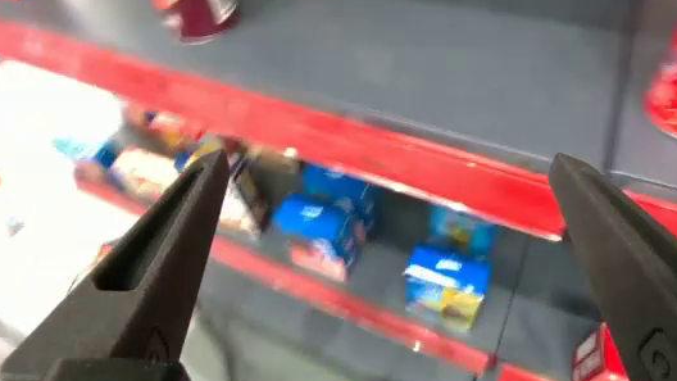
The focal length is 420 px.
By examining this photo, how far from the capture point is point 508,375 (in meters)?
0.575

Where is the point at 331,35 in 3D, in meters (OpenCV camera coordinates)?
(-0.006, -0.129, 0.346)

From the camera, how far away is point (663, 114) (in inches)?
9.28

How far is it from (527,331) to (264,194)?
1.587 feet

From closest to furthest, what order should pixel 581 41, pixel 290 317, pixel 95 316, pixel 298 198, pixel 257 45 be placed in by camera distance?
pixel 95 316, pixel 581 41, pixel 257 45, pixel 298 198, pixel 290 317

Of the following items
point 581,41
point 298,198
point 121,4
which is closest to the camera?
point 581,41

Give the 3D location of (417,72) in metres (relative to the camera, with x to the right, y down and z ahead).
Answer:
(0.058, -0.087, 0.305)

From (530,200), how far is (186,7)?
294 millimetres

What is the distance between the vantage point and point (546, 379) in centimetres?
54.5

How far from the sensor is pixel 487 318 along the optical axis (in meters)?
0.601

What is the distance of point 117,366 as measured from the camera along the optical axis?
0.065 meters

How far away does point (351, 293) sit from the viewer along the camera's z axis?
2.160 feet

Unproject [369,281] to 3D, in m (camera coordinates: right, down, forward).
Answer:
(0.050, 0.142, 0.660)

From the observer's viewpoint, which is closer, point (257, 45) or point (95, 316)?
point (95, 316)

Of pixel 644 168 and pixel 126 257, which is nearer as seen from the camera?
pixel 126 257

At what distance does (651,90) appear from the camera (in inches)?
10.20

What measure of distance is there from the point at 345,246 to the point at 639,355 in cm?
54.5

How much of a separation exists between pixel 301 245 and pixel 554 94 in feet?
1.447

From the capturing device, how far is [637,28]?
295mm

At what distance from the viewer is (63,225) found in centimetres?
142.2

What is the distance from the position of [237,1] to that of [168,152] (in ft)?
1.790

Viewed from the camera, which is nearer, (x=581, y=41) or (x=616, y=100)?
(x=616, y=100)

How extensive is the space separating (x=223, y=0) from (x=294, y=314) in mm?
924
